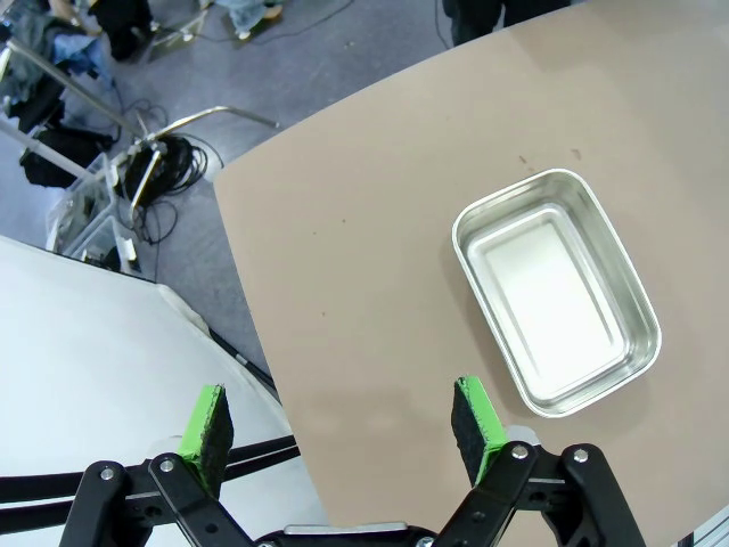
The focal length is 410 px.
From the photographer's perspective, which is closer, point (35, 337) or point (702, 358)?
point (702, 358)

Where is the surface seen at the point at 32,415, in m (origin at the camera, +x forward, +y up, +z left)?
(0.511, -0.221, 0.537)

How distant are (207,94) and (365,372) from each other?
1799mm

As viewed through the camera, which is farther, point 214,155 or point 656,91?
point 214,155

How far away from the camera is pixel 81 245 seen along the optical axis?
162.7 centimetres

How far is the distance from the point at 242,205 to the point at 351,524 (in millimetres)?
359

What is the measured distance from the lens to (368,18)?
60.80 inches

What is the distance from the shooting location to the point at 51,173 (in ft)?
5.617

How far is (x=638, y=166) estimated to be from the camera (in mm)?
335

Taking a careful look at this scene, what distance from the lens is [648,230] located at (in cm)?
32.3

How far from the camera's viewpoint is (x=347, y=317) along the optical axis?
39.3 cm

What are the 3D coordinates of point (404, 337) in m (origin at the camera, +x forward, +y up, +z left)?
(0.374, -0.051, -0.045)

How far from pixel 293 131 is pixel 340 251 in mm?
162

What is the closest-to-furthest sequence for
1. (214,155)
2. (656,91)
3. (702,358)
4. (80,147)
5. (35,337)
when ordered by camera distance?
(702,358) < (656,91) < (35,337) < (214,155) < (80,147)

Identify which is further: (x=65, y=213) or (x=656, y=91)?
(x=65, y=213)

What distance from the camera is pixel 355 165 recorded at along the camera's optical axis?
42.3 centimetres

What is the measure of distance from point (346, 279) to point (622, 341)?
0.876ft

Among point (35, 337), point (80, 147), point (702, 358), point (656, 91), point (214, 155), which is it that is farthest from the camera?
point (80, 147)

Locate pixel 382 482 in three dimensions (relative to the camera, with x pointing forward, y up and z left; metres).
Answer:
(0.352, -0.185, -0.024)

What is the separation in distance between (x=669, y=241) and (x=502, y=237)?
17.1 centimetres

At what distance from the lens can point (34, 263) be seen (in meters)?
0.908

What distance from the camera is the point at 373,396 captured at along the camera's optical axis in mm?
371

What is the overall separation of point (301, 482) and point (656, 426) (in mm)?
950
